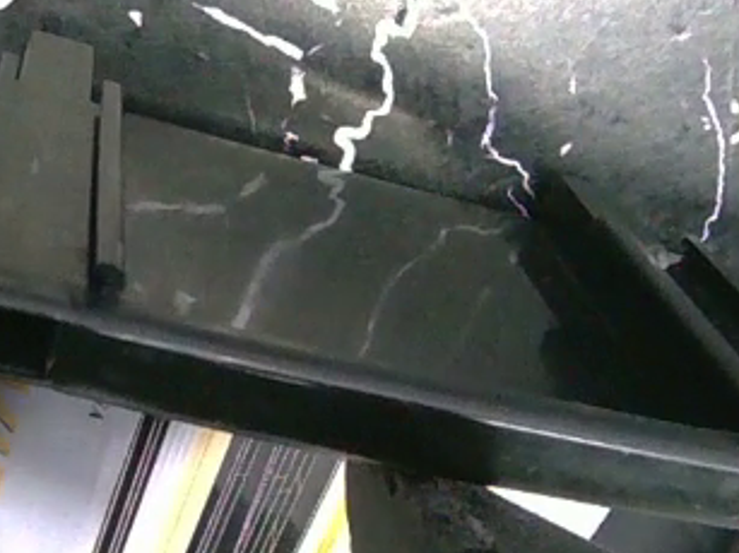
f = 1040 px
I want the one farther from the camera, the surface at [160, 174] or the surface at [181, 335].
The farther one is the surface at [160, 174].
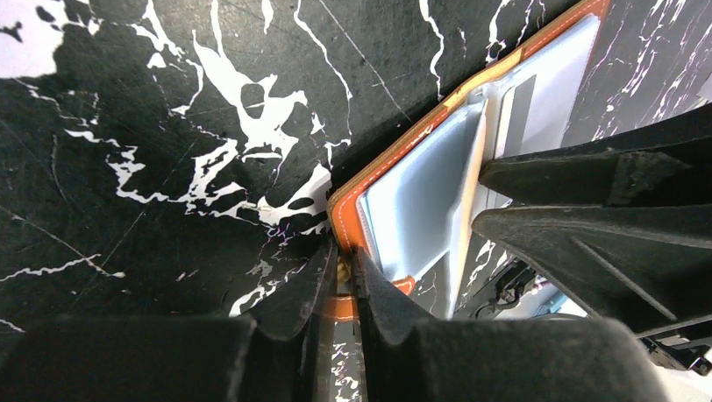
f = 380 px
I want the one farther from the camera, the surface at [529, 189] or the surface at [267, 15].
The farther one is the surface at [529, 189].
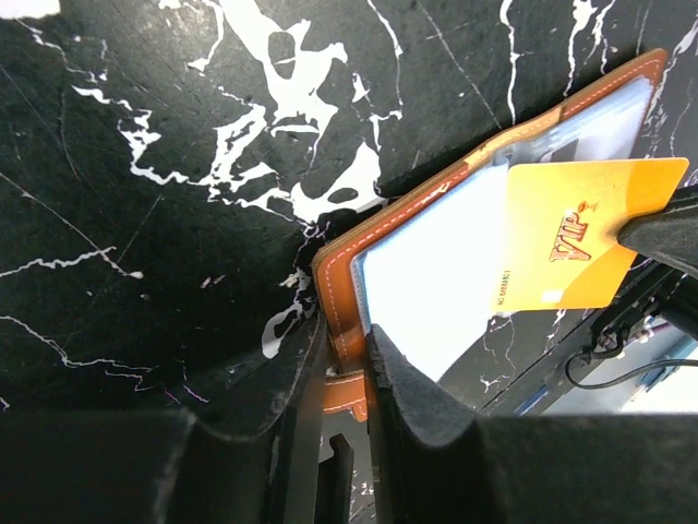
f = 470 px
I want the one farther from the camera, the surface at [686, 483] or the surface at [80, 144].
The farther one is the surface at [80, 144].
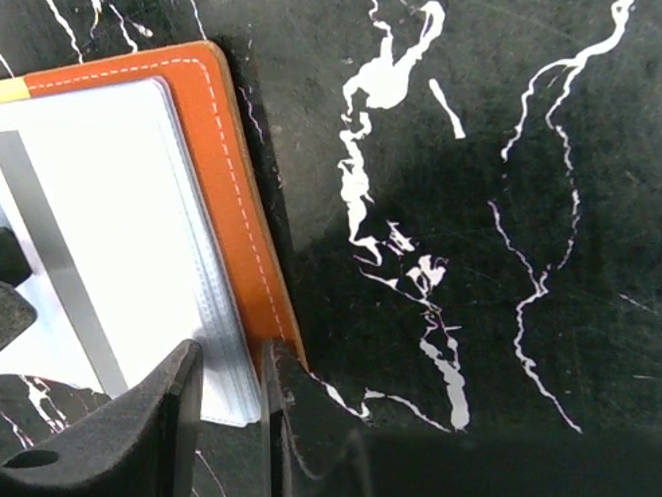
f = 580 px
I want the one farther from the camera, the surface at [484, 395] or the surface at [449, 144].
The farther one is the surface at [484, 395].
